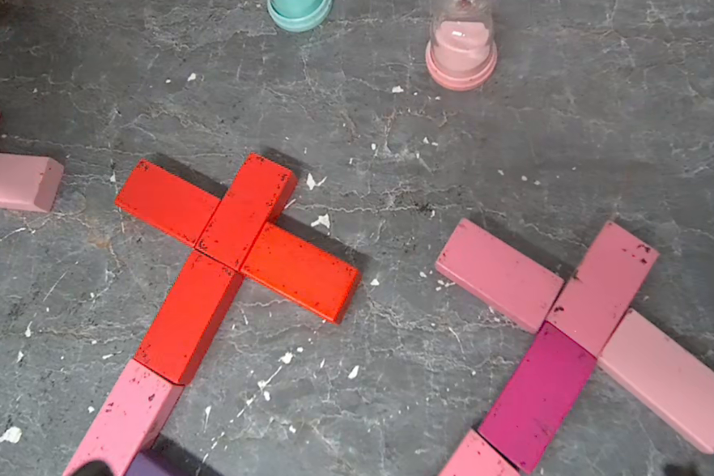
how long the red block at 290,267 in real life 6.0 centimetres
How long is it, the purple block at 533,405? 5.9 centimetres
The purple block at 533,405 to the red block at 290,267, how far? 13.8 centimetres
